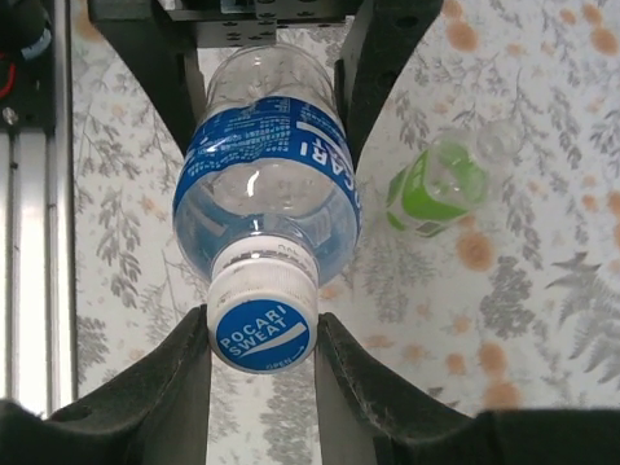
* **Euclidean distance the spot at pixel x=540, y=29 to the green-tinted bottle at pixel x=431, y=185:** 37 cm.
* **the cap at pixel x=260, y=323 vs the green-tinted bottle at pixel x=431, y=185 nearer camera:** The cap.
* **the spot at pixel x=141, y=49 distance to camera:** 18 cm.
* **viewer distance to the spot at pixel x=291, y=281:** 13 cm.
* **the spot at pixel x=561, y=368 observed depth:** 51 cm.
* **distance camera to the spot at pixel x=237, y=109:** 18 cm.
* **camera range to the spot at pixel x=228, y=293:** 13 cm.
